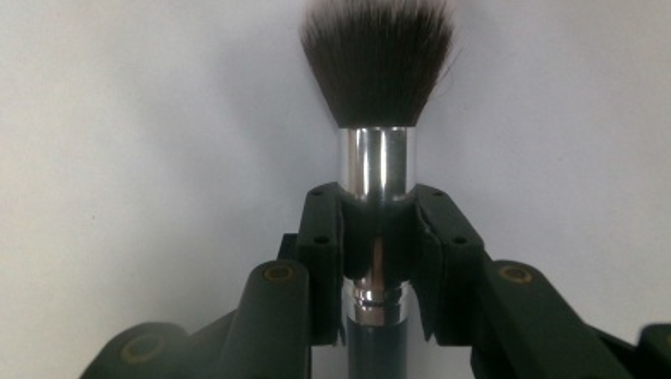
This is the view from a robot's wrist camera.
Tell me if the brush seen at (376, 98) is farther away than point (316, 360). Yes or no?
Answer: No.
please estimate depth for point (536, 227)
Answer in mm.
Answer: Close to 107 mm.
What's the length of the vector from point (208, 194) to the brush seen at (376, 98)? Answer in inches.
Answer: Straight line: 2.6 in.
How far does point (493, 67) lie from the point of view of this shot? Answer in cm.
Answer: Close to 10.2 cm.
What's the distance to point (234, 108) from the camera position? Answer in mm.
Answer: 109 mm from the camera.
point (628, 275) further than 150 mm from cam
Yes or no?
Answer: No.
